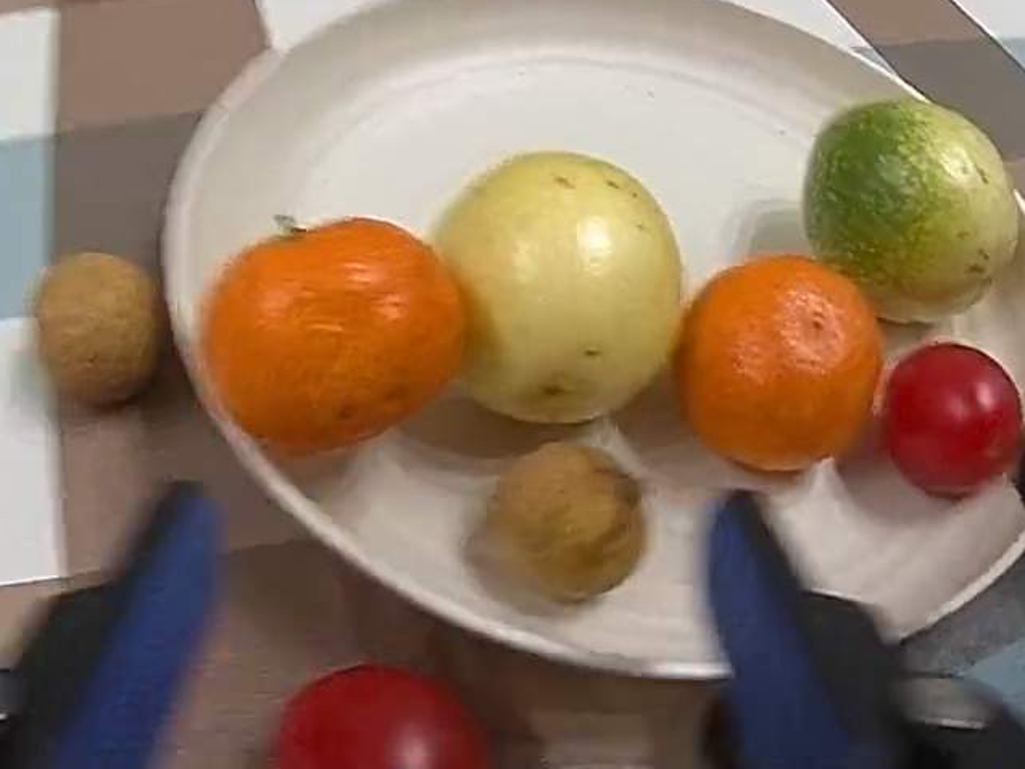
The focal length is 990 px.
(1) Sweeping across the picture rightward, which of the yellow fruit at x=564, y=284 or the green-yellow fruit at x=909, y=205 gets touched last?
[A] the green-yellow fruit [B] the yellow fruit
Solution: [A]
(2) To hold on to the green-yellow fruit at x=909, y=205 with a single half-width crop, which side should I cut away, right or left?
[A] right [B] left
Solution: [B]
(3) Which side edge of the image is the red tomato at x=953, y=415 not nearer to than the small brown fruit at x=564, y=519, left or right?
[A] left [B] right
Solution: [A]
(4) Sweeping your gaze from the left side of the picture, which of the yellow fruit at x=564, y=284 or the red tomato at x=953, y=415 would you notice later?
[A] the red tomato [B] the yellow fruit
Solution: [A]
